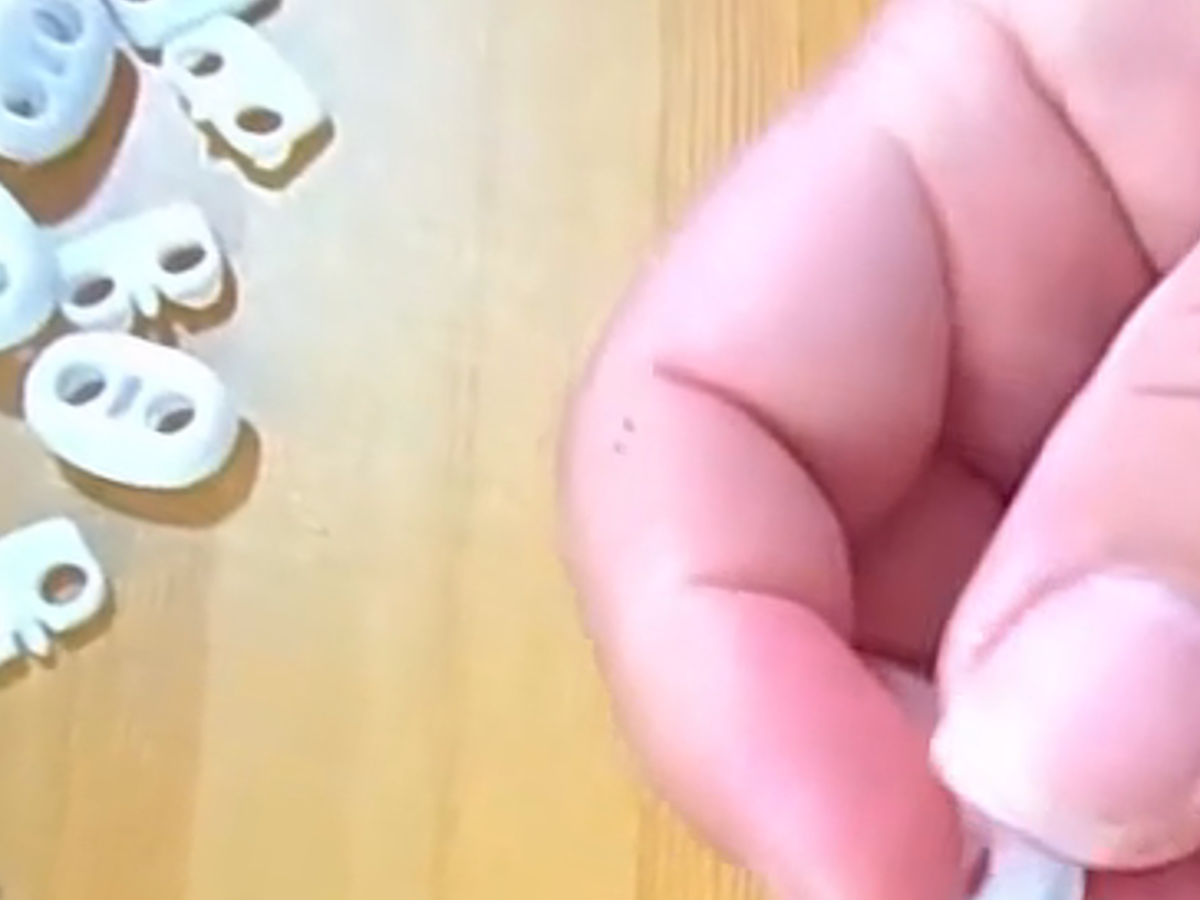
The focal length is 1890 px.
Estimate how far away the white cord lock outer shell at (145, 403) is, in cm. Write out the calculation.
Endpoints: (23, 414), (239, 414)
True span ≈ 2.3 cm
Span in pixels = 239 - 23 = 216 px
Depth = focal length * true span / span in pixels = 1890 * 2.3 / 216 = 20.1 cm
